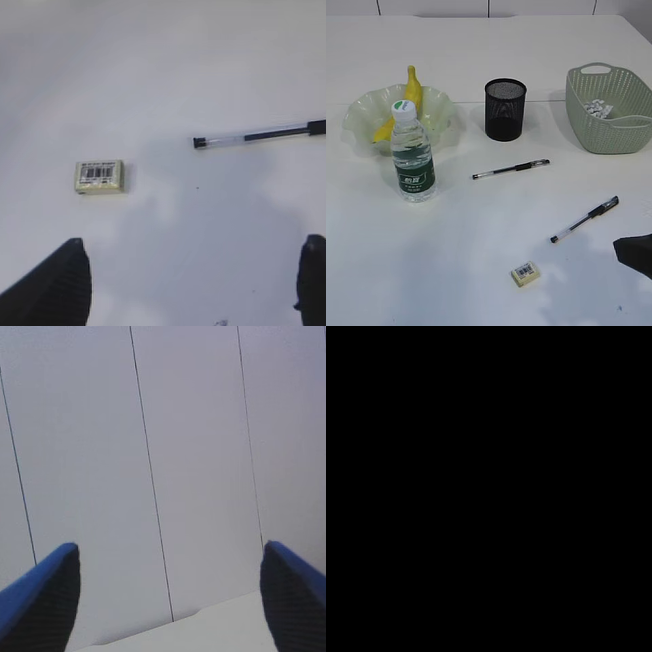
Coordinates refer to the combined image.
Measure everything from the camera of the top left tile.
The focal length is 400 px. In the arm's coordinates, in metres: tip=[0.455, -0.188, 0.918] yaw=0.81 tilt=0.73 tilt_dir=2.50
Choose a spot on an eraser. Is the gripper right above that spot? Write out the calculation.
Eraser: pixel (100, 177)
Where the gripper would land: (210, 268)
Offset right in the picture ≈ -0.074 m
Offset up in the picture ≈ 0.062 m
Picture right, in the arm's axes = (cos(yaw), sin(yaw)) = (cos(0.81), sin(0.81)) = (0.689, 0.724)
Picture up, in the arm's axes = (-sin(yaw), cos(yaw)) = (-0.724, 0.689)
Move = offset right * picture right + offset up * picture up = -0.074 * (0.689, 0.724) + 0.062 * (-0.724, 0.689) = (-0.096, -0.011) m
Target = tip + move = (0.455, -0.188) + (-0.096, -0.011) = (0.359, -0.199) m
Distance to move = sqrt((-0.096)^2 + (-0.011)^2) = 0.097 m
Lined up (within 0.02 m)? 0.097 >= 0.02, so no
